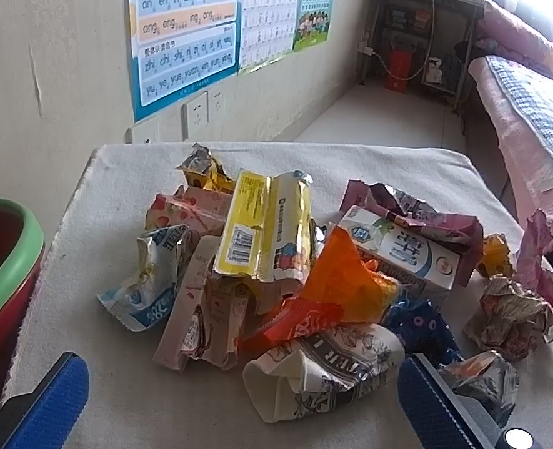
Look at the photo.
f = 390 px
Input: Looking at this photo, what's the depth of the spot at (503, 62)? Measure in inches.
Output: 59.5 inches
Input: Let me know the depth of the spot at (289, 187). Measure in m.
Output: 0.309 metres
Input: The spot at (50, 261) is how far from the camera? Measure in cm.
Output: 29.7 centimetres
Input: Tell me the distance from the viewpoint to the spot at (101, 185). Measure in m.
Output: 0.398 metres
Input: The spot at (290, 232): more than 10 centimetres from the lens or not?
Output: yes
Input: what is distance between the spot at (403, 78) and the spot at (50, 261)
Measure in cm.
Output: 237.2 centimetres
